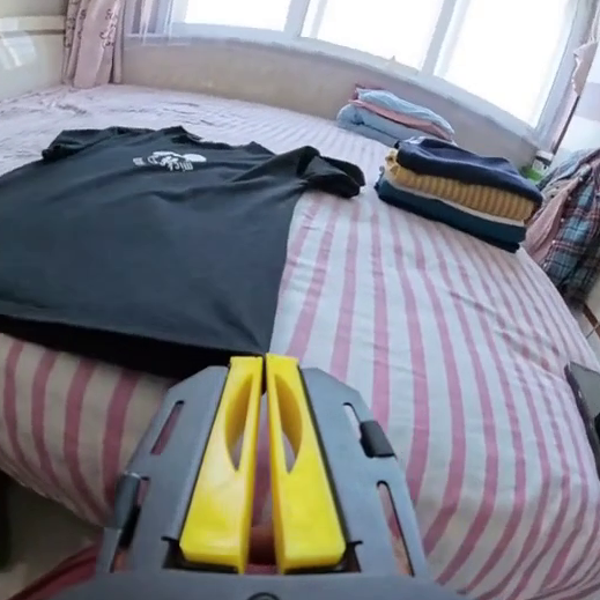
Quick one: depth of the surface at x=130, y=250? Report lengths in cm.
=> 30 cm
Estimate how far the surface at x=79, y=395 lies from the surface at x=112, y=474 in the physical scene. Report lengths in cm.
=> 6 cm
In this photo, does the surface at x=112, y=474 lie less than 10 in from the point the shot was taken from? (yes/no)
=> Yes
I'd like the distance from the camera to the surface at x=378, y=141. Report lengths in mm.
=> 1359 mm
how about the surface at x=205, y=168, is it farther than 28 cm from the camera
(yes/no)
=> Yes
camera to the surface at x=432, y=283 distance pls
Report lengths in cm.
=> 41 cm
